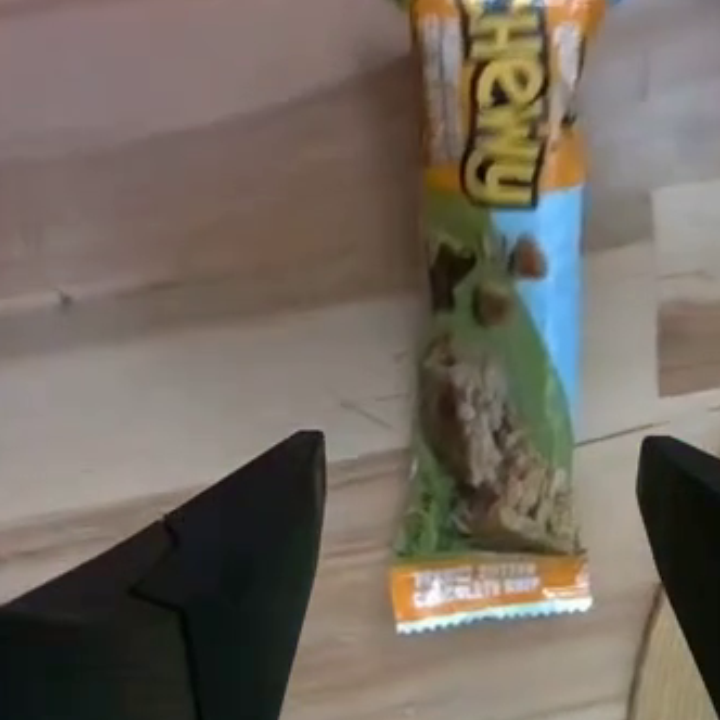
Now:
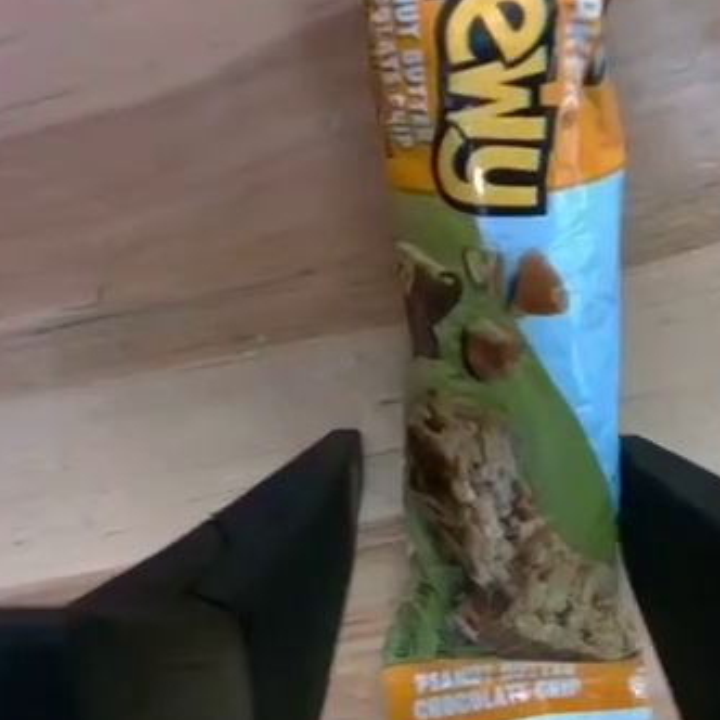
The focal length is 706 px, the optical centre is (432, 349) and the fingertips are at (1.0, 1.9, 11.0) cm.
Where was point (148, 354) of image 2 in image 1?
[214, 315]
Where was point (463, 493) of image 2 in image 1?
[466, 412]
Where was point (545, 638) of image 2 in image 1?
[519, 528]
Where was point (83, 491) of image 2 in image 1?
[152, 425]
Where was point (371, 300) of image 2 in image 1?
[392, 278]
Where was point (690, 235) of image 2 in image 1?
[624, 235]
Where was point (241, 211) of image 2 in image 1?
[296, 208]
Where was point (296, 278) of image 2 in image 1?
[334, 259]
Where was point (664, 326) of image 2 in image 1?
[606, 301]
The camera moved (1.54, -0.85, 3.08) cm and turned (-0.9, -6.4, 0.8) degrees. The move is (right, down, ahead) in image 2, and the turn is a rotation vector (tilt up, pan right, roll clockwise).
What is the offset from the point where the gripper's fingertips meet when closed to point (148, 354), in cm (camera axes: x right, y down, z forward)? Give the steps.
Same point in image 1: (214, 315)
Lens distortion: small
With the camera's turn undone = (214, 315) rotated by (0.9, 6.4, -0.8) degrees = (297, 307)
Disparity in x = 297 - 148 = 149 px
Pixels from centre = 297 - 432 = -135 px
Depth = (focal length * move right - pixels from centre * move ahead) / disparity = (706 * 1.54 - (-135) * 3.08) / 149 = (1087.24 - (-415.8)) / 149 = 1503.04 / 149 = 10.1 cm
Right of the camera = (x - centre x) * depth / focal length = (148 - 432) * 10.1 / 706 = -4.1 cm
Down from the camera = (y - centre y) * depth / focal length = (354 - 349) * 10.1 / 706 = 0.1 cm
Offset = (right, down, depth) - fingertips = (-4.1, 0.1, 10.1) - (1.0, 1.9, 11.0) = (-5.1, -1.8, -0.9) cm
If I closed now, would that point be between the fingertips? no
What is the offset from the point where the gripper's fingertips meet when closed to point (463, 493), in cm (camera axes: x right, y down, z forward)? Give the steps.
Same point in image 1: (466, 412)
Lens distortion: small
With the camera's turn undone = (466, 412) rotated by (0.9, 6.4, -0.8) degrees = (547, 400)
Disparity in y = 400 - 493 = -93 px
Pixels from centre = 400 - 349 = 51 px
Depth = (focal length * move down - pixels from centre * move ahead) / disparity = (706 * (-0.85) - 51 * 3.08) / (-93) = (-600.1 - 157.08) / (-93) = -757.18 / (-93) = 8.1 cm
Right of the camera = (x - centre x) * depth / focal length = (463 - 432) * 8.1 / 706 = 0.4 cm
Down from the camera = (y - centre y) * depth / focal length = (493 - 349) * 8.1 / 706 = 1.7 cm
Offset = (right, down, depth) - fingertips = (0.4, 1.7, 8.1) - (1.0, 1.9, 11.0) = (-0.6, -0.2, -2.9) cm
If I closed now, would that point be between the fingertips? maybe
